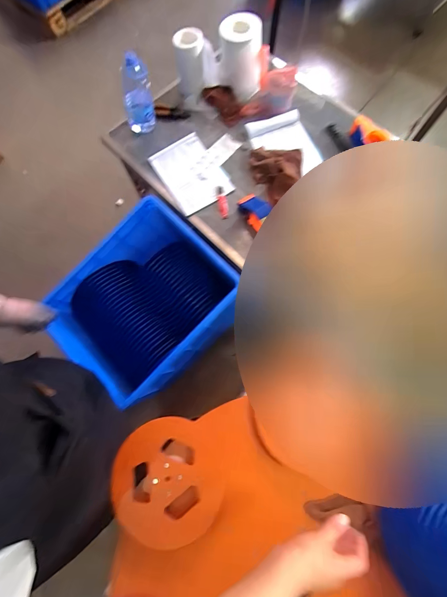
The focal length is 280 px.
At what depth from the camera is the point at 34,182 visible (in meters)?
1.71

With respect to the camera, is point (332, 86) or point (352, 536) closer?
point (352, 536)

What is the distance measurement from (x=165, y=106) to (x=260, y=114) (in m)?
0.40

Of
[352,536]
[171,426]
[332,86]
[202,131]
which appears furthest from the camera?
[332,86]

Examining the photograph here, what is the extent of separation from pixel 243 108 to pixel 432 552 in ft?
4.87

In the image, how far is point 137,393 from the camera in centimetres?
90.8

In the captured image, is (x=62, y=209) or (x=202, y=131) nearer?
(x=202, y=131)

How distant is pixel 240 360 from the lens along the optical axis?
1.23 metres

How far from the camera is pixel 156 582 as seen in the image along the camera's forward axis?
617mm

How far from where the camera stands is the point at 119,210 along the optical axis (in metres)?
1.59

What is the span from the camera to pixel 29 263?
1.73m

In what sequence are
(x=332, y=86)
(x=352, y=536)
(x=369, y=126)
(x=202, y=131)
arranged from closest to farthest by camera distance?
(x=352, y=536), (x=369, y=126), (x=202, y=131), (x=332, y=86)

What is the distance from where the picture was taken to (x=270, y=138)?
1068 millimetres

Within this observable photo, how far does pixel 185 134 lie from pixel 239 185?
1.008 ft

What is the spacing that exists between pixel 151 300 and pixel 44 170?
4.338 feet

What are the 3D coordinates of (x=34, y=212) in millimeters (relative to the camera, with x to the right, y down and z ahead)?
(-1182, -534, 1720)

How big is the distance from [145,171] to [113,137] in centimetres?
28.4

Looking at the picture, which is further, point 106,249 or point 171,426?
point 106,249

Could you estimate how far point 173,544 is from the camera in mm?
629

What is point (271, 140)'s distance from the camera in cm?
107.2

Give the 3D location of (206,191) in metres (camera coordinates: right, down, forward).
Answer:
(-0.064, -0.405, 1.038)

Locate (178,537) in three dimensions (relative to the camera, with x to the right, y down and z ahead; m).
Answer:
(-0.104, 0.551, 0.634)

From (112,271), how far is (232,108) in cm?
80.1
